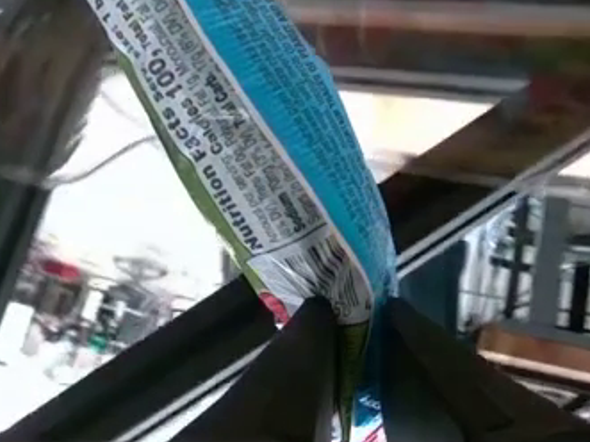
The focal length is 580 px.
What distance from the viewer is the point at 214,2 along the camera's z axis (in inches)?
3.85

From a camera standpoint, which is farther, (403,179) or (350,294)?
(403,179)

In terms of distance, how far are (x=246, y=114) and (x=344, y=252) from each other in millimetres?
28

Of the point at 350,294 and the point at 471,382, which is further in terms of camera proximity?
the point at 350,294

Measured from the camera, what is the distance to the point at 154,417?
155 mm

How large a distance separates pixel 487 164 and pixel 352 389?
8.8 cm

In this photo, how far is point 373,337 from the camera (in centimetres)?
9.5

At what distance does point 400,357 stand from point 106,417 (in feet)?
0.34

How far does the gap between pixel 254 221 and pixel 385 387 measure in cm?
3.5

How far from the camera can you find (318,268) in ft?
0.32

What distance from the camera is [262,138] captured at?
97mm

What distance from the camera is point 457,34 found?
0.22 m

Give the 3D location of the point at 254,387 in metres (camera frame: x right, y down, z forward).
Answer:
(-0.005, 0.020, 0.070)

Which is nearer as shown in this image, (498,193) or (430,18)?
(498,193)

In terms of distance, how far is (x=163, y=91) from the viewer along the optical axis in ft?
0.33

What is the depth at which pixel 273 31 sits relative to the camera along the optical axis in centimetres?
10.1

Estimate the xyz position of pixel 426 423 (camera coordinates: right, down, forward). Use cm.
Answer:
(1.6, 2.5, 7.1)

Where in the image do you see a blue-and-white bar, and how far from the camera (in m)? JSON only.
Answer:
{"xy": [236, 97], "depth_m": 0.097}
